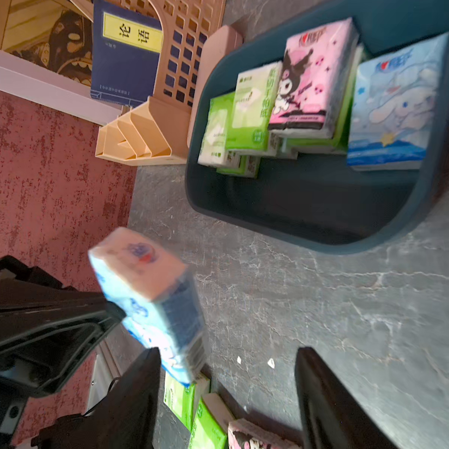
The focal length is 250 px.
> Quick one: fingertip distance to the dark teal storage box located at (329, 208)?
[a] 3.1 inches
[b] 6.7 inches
[b]
